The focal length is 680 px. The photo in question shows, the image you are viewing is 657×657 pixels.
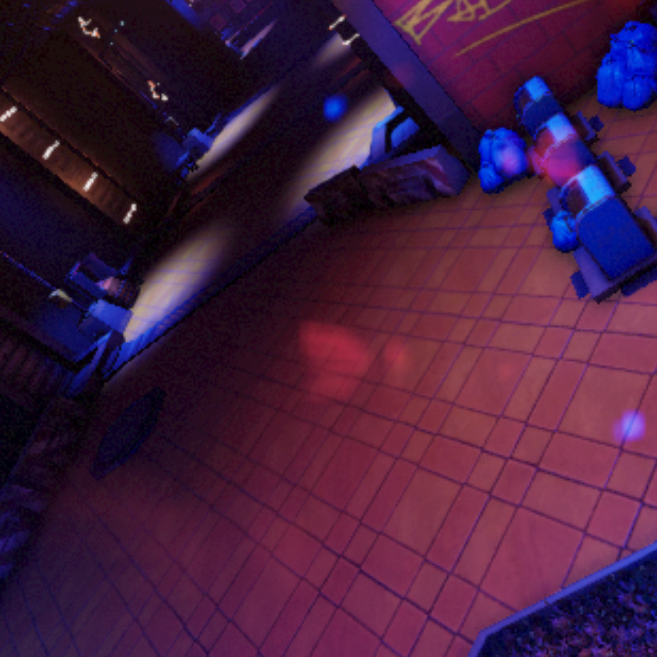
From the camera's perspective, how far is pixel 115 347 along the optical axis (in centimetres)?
2089

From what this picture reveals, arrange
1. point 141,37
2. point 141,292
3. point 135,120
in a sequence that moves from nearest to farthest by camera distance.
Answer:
point 141,292 < point 135,120 < point 141,37

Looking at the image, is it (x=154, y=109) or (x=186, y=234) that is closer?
(x=186, y=234)

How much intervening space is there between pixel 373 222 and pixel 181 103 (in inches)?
934

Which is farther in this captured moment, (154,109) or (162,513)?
(154,109)

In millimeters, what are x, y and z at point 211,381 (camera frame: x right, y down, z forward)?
(-2247, 983, 14945)

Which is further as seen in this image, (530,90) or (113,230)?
(113,230)

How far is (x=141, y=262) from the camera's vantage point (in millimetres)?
26006

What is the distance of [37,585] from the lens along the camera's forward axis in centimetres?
1471

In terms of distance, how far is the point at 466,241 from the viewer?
1105 cm

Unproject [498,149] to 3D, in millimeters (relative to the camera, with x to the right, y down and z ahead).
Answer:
(2838, -2996, 10786)

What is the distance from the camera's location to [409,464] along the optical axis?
882cm

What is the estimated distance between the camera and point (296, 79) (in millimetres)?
29169

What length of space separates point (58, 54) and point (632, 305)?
28875 millimetres

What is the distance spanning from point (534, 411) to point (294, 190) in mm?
13020

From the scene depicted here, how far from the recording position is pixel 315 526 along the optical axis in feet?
31.1

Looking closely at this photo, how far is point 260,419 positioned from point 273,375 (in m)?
1.02

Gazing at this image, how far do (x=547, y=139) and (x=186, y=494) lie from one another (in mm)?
8439

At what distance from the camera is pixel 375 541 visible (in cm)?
847

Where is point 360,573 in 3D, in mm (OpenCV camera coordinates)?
(449, 2768, 8347)

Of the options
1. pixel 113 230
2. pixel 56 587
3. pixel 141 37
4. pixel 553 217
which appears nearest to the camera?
pixel 553 217

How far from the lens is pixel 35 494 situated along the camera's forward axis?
55.9ft

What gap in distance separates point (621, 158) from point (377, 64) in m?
5.90
